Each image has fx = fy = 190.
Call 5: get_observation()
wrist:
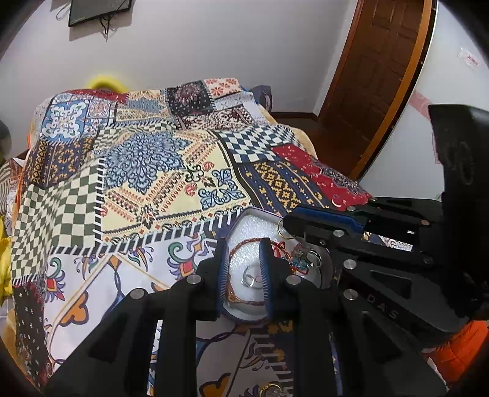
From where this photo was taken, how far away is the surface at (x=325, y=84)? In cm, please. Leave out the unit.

166.5

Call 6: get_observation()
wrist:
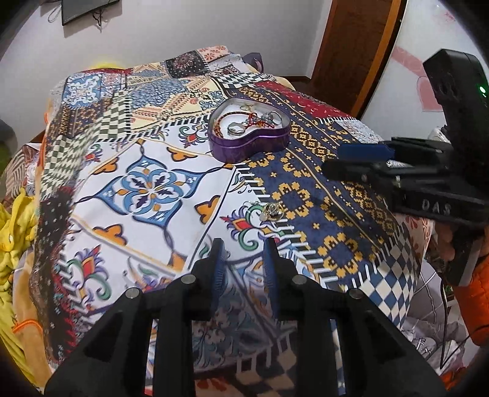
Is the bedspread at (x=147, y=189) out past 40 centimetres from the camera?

No

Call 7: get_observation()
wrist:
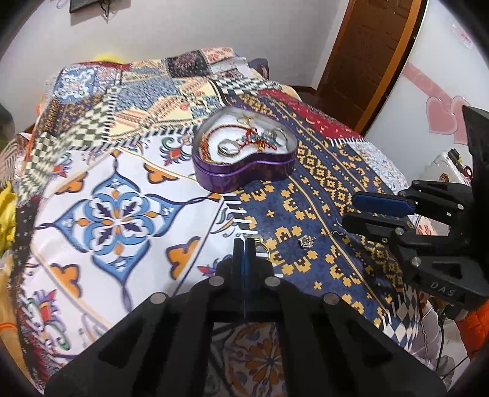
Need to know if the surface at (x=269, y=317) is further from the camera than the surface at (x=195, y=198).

No

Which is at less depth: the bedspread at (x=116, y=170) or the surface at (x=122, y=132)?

bedspread at (x=116, y=170)

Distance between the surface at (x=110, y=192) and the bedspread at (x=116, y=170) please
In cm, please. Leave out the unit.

2.9

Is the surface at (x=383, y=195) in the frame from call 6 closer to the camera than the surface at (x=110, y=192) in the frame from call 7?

Yes

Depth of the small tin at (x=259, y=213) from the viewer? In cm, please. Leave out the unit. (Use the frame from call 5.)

17.3

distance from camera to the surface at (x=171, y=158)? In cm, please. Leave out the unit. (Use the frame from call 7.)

18.7

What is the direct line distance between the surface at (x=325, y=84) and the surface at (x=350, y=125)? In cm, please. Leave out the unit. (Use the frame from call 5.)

55.9

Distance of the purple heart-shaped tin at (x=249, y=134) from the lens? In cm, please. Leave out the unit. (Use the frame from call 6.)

19.2

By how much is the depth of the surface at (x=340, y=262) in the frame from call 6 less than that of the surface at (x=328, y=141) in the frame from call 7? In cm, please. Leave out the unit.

8.6

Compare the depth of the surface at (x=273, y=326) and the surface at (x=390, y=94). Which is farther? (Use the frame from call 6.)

surface at (x=390, y=94)

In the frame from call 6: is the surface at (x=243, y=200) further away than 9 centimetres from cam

Yes

